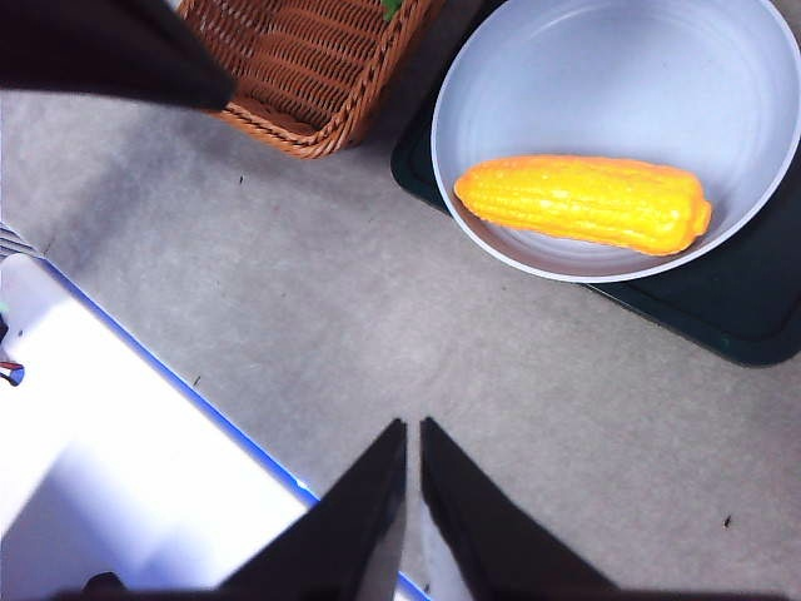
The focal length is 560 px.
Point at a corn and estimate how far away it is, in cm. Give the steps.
Position in the image: (582, 204)
Opposite edges: (460, 176), (709, 219)
Size in pixels = √((709 − 460)² + (219 − 176)²) = 253 px
Actual size ≈ 13.2 cm
Distance from the camera = focal length × actual size ÷ size in pixels = 560 × 13.2 ÷ 253 = 29.2 cm
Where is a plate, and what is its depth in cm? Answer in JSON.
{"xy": [601, 75], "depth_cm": 34.9}
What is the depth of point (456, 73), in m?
0.360
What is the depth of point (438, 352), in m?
0.353
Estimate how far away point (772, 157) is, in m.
0.287
